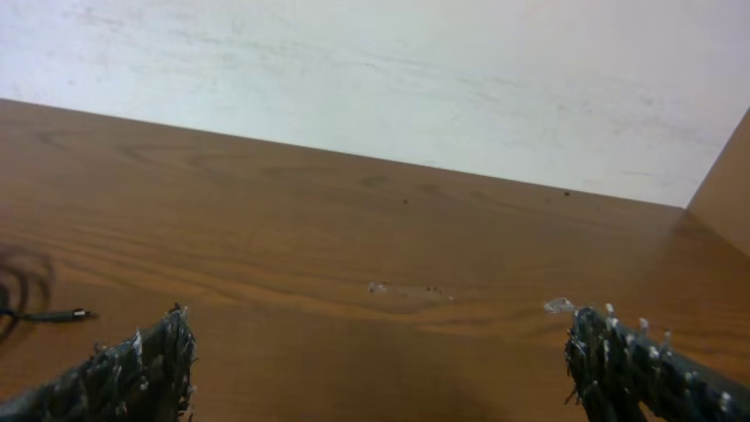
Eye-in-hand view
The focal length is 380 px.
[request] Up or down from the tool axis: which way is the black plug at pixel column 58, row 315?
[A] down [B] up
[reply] [A]
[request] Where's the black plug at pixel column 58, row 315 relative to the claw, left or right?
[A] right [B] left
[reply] [B]
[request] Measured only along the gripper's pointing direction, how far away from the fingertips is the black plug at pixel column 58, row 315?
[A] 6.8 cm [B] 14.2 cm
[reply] [B]
